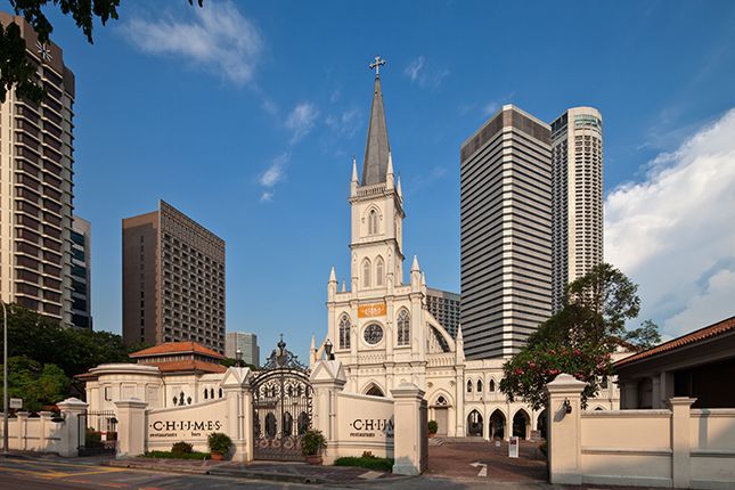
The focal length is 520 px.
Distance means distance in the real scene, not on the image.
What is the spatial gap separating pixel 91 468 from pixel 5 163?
6695 centimetres

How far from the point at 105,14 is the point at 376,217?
186 ft

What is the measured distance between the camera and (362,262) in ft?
205

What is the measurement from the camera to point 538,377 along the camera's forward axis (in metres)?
24.8

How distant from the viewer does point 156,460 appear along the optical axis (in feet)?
69.6

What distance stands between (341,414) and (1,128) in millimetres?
74427

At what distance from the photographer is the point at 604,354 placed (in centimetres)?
2533

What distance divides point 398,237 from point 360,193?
7.41 meters

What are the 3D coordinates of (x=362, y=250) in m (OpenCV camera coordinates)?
(-0.55, 0.62, 62.66)

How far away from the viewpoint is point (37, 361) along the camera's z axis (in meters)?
48.7

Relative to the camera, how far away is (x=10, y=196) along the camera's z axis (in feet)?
230

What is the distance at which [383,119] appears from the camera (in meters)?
70.8

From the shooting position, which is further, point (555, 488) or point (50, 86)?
point (50, 86)

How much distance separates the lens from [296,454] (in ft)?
68.4

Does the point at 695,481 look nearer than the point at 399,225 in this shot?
Yes

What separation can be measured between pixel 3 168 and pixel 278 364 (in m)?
68.2

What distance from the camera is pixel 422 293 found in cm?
5769

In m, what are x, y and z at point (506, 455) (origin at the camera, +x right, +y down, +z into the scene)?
(7.22, 10.91, 26.78)

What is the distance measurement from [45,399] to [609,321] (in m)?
43.2

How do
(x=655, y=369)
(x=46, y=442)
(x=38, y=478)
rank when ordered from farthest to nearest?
(x=46, y=442), (x=655, y=369), (x=38, y=478)

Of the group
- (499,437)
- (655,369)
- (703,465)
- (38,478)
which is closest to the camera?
(703,465)

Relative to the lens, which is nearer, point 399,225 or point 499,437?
point 499,437

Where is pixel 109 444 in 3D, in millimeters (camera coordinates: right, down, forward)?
(-14563, 11309, 29172)
